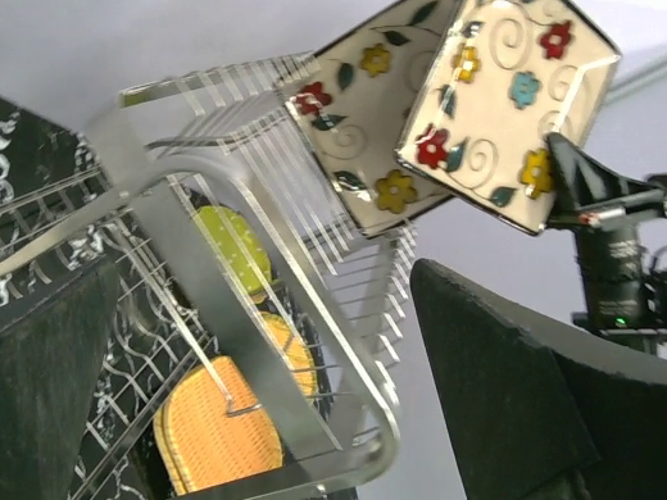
Where does the flower-patterned plate at (523, 67) sit, left or right, with respect to the gripper? Format: JSON
=> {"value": "right"}
What's the forward offset of the flower-patterned plate at (523, 67) from the fingertips along the tool axis (centimeters)? Format: JSON
=> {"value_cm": 31.8}
